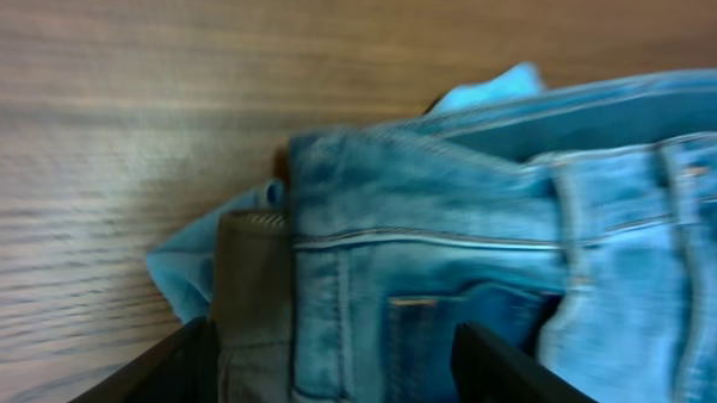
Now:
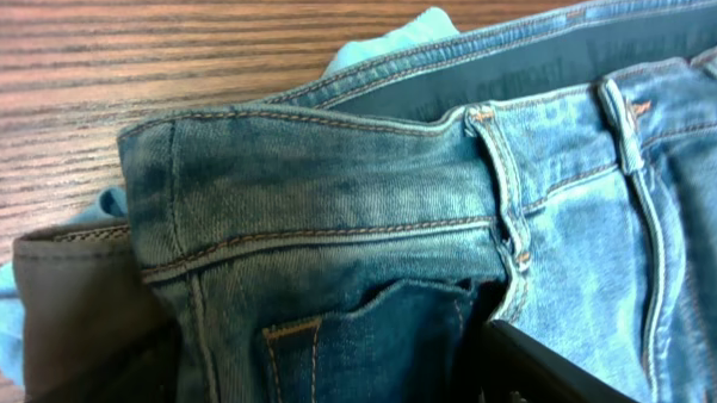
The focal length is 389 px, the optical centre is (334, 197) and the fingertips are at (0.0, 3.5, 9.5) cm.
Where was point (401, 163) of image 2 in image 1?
[496, 192]
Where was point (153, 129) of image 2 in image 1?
[325, 140]
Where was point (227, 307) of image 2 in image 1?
[366, 277]
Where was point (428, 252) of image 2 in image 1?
[509, 262]
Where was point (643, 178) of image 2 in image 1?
[691, 232]
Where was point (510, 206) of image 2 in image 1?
[572, 238]
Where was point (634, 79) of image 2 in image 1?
[691, 145]
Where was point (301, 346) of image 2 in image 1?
[417, 317]
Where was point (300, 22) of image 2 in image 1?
[415, 66]
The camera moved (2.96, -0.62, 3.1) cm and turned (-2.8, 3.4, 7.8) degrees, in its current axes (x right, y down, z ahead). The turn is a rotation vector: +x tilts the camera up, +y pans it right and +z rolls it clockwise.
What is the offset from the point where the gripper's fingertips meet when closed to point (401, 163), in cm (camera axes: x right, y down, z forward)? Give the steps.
Same point in image 1: (496, 192)
Lens distortion: small
Corrected for the turn = (496, 192) rotated by (2.8, -3.4, -7.8) degrees = (467, 153)
Disparity in x = 467 - 401 = 66 px
Pixels from centre = 467 - 334 = 133 px
Depth = (focal length × move right - pixels from centre × move ahead) / disparity = (389 × 2.96 - 133 × 3.1) / 66 = (1151.44 - 412.3) / 66 = 739.14 / 66 = 11.2 cm
Right of the camera = (x - centre x) × depth / focal length = (401 - 334) × 11.2 / 389 = 1.9 cm
Down from the camera = (y - centre y) × depth / focal length = (163 - 197) × 11.2 / 389 = -1.0 cm
From the fingertips = (right, down, depth) - fingertips = (1.9, -1.0, 11.2) - (0.0, 3.5, 9.5) = (1.9, -4.5, 1.7) cm
Would closing now pinch that exact spot? no
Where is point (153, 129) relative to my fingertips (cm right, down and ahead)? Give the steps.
Same point in image 1: (325, 140)
Lens distortion: small
Corrected for the turn = (325, 140) rotated by (2.8, -3.4, -7.8) degrees = (293, 124)
Disparity in x = 293 - 153 = 140 px
Pixels from centre = 293 - 334 = -41 px
Depth = (focal length × move right - pixels from centre × move ahead) / disparity = (389 × 2.96 - (-41) × 3.1) / 140 = (1151.44 - (-127.1)) / 140 = 1278.54 / 140 = 9.1 cm
Right of the camera = (x - centre x) × depth / focal length = (153 - 334) × 9.1 / 389 = -4.2 cm
Down from the camera = (y - centre y) × depth / focal length = (129 - 197) × 9.1 / 389 = -1.6 cm
From the fingertips = (right, down, depth) - fingertips = (-4.2, -1.6, 9.1) - (0.0, 3.5, 9.5) = (-4.2, -5.1, -0.4) cm
Would closing now pinch that exact spot? no
